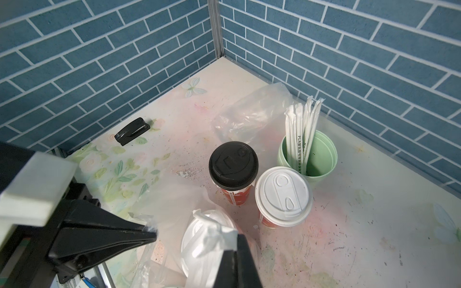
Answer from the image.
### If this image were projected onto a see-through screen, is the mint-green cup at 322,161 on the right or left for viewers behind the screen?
left

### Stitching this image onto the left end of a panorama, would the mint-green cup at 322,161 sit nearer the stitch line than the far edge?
yes

